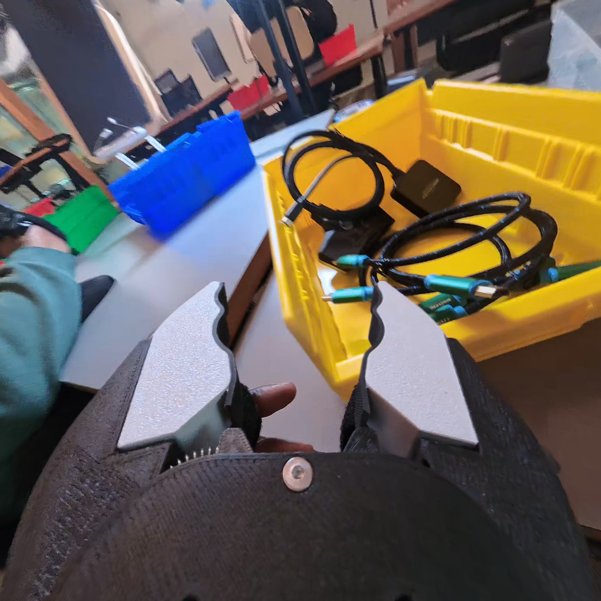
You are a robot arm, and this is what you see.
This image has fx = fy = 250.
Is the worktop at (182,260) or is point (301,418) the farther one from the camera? The worktop at (182,260)
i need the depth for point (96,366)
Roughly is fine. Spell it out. Thirty centimetres
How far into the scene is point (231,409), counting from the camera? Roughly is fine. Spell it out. Seven centimetres
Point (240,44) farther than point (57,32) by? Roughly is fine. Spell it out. One hundred seventy-eight centimetres
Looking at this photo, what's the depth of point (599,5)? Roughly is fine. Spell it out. Twenty-six centimetres
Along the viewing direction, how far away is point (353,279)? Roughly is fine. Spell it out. Twenty-seven centimetres
